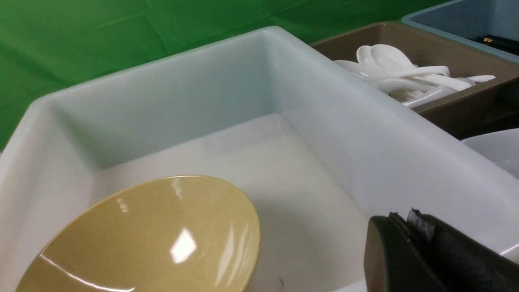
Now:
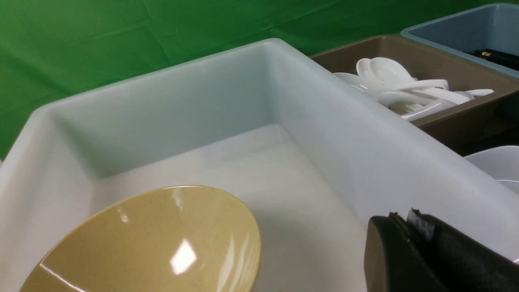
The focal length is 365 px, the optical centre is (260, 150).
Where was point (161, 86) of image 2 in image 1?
[160, 76]
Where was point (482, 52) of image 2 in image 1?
[484, 39]
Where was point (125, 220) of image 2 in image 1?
[125, 210]
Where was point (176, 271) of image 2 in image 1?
[176, 261]
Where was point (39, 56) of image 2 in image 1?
[36, 46]
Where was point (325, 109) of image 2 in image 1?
[325, 97]
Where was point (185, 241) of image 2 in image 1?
[184, 231]
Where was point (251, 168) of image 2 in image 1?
[251, 157]
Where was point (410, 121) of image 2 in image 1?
[411, 108]
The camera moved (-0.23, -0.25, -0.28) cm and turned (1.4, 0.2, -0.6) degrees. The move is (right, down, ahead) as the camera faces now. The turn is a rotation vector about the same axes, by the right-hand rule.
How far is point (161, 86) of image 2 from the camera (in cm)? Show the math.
Same point in image 1: (160, 76)
Lens distortion: small
Corrected for the turn = (160, 76) rotated by (-1.4, -0.2, 0.6) degrees = (160, 84)
Shift in y = 84 - 86 = -2 px, too small to triangulate
Depth by eye ~ 56.9 cm
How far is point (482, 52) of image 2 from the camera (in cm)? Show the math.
Same point in image 1: (484, 39)
Lens distortion: small
Corrected for the turn = (484, 39) rotated by (-1.4, -0.2, 0.6) degrees = (482, 51)
Shift in y = 51 - 52 = -1 px, too small to triangulate
Depth by eye ~ 71.1 cm
